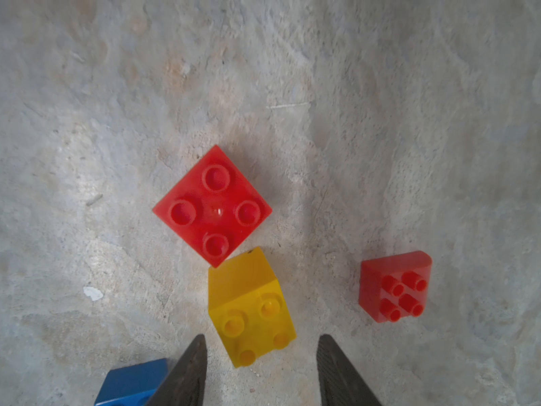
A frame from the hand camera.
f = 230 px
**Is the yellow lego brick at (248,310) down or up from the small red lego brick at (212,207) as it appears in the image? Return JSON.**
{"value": "down"}

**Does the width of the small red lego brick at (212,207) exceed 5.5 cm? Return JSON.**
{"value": false}

